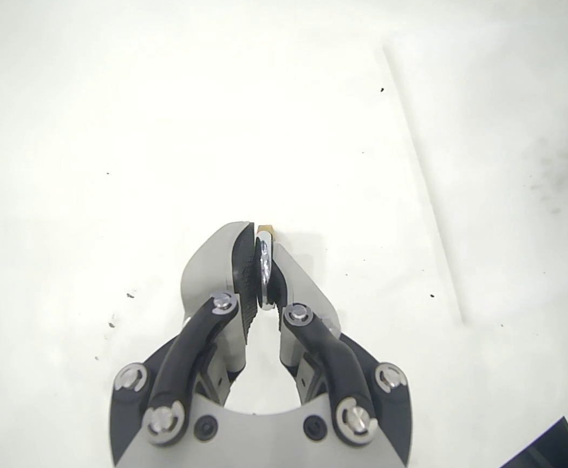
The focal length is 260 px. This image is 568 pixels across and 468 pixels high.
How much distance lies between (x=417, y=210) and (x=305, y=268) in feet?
0.276

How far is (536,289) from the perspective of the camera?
181 millimetres

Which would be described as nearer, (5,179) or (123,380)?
(123,380)

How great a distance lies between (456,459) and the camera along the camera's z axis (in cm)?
17.6

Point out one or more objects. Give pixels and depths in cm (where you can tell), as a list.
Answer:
- brass lock (267, 228)
- silver shackle (265, 279): 10.8 cm

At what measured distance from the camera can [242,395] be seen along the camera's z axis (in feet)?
0.547

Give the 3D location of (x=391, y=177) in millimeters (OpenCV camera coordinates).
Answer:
(71, -37, 177)

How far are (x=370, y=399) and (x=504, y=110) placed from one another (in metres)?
0.218

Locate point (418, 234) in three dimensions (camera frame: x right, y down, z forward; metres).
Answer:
(0.089, 0.000, 0.177)

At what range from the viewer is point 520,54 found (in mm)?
185

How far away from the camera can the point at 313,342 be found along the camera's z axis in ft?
0.258

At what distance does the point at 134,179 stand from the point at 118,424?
0.149m

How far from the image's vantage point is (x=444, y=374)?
0.578ft

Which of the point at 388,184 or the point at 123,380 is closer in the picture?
the point at 123,380

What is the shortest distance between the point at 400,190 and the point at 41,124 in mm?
249

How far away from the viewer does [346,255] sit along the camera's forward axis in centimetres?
17.4

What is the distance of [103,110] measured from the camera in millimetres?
167
